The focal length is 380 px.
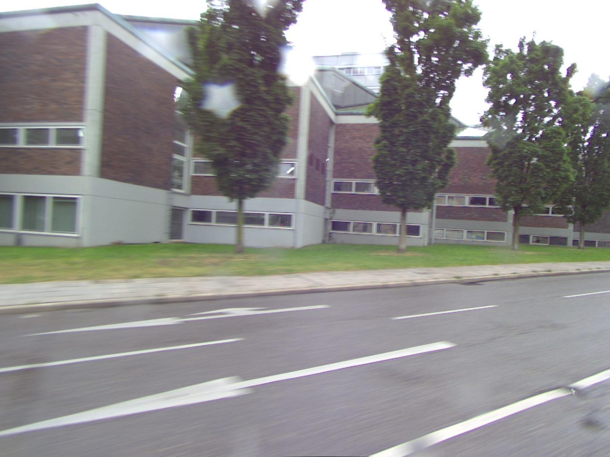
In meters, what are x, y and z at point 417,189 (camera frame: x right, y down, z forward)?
(5.89, -1.98, 19.31)

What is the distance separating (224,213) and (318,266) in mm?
11521

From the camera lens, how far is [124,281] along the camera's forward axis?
29.0 ft

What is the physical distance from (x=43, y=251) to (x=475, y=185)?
99.5 feet

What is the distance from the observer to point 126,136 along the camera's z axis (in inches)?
724

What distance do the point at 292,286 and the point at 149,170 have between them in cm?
1381

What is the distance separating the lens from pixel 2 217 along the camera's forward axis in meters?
18.1

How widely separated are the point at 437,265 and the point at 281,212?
40.3ft

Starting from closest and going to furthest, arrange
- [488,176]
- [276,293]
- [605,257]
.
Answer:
[276,293] → [605,257] → [488,176]

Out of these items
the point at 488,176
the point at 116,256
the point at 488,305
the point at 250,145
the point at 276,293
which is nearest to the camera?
the point at 488,305

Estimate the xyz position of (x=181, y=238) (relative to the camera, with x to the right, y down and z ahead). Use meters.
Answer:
(-6.50, 0.51, 20.28)

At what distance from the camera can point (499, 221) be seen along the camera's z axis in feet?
102

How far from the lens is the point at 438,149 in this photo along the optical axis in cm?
1909

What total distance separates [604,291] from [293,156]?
1564 cm

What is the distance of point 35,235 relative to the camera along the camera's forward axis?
17102 millimetres

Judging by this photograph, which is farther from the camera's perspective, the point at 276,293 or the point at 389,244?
the point at 389,244

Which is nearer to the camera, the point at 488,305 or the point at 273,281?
the point at 488,305

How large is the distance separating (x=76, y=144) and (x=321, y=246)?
11859 millimetres

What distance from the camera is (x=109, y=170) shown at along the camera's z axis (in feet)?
57.4

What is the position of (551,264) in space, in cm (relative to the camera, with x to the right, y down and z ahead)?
(1106, 154, 1617)

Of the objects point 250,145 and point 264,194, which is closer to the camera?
point 250,145

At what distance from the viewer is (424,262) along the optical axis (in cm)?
1479

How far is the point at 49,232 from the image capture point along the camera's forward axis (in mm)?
16872
